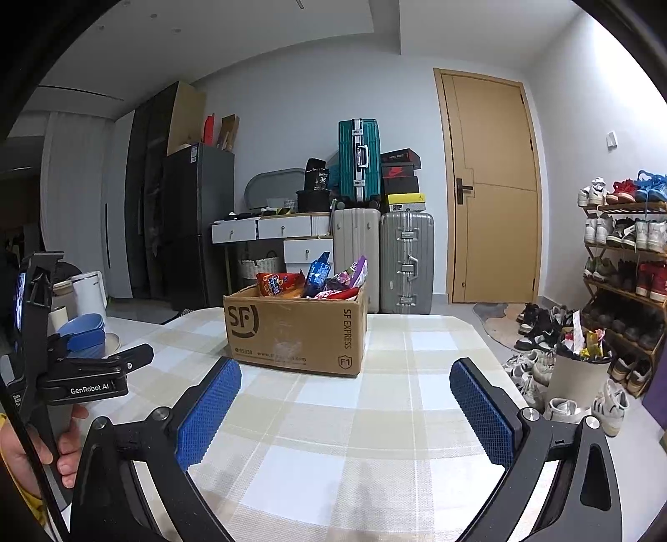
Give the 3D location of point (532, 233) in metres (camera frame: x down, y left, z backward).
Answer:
(-0.556, -1.914, -2.054)

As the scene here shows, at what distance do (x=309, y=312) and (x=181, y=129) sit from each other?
2.85 metres

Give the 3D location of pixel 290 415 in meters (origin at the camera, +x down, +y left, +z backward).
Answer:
(0.146, 0.062, -0.263)

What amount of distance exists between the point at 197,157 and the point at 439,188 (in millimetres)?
2208

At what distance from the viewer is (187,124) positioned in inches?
77.42

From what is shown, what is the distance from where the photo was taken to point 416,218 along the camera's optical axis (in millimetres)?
1774

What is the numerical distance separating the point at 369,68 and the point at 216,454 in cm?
301.7

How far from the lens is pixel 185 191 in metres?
1.84

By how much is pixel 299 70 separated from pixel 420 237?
225.2cm

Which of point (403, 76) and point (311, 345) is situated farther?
point (403, 76)

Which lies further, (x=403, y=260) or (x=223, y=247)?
(x=223, y=247)

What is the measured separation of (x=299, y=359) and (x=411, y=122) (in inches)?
97.55

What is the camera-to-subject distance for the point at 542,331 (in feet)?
4.56

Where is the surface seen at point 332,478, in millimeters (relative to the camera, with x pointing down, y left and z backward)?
(165, 11, -176)

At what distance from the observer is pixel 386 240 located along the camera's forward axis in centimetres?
185.5

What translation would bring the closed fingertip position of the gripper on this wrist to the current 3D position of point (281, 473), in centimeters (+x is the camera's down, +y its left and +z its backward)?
(12.9, 5.7, -4.9)

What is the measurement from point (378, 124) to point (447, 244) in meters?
1.33

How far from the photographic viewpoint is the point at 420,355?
399 millimetres

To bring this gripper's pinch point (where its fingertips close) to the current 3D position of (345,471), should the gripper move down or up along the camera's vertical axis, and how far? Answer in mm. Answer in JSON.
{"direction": "down", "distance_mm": 126}

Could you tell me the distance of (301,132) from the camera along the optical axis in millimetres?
2162

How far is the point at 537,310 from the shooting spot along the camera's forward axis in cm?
168.6

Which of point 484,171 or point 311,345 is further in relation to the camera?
point 484,171

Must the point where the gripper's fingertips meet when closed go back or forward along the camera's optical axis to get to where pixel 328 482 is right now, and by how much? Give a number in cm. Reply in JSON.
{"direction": "forward", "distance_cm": 4.2}

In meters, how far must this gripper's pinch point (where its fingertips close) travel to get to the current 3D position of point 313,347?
0.23

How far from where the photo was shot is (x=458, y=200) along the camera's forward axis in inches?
84.63
